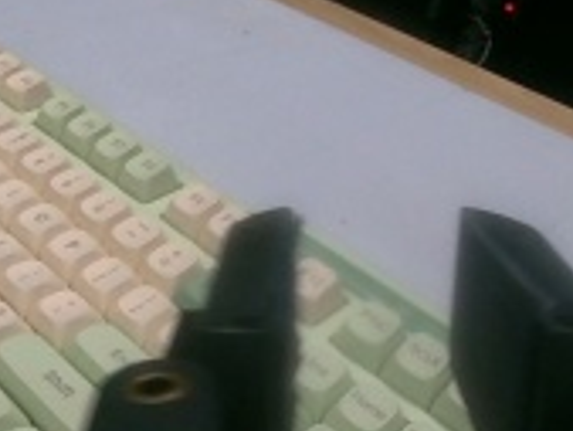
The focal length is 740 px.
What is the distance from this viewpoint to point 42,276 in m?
0.234

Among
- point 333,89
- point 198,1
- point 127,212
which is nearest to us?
point 127,212

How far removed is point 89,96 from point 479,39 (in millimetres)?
1739

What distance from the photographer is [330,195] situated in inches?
14.28

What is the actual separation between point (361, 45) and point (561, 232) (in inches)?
9.31

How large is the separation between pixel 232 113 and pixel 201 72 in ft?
0.171

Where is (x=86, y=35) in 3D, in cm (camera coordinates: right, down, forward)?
(-12.7, -11.4, 48.0)

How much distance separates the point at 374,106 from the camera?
1.498 feet

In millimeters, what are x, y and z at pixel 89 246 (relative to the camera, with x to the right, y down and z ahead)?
(-65, 10, 249)

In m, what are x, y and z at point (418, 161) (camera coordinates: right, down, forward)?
(0.073, -0.030, 0.406)

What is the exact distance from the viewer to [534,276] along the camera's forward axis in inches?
3.19

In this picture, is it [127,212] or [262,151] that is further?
[262,151]

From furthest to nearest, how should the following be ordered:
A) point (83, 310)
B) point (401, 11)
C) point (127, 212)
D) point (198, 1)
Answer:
point (401, 11) → point (198, 1) → point (127, 212) → point (83, 310)

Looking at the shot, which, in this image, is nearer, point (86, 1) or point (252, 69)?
point (252, 69)

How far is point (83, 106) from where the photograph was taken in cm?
31.6

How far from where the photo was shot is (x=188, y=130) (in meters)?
0.396

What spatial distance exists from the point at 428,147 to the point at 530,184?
0.060 metres

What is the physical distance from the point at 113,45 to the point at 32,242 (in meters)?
0.251

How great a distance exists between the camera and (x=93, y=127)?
0.302 m

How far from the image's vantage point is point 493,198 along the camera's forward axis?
1.262 ft

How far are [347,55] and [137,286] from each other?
12.80 inches

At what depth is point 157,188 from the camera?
0.282m

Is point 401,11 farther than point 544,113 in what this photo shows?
Yes
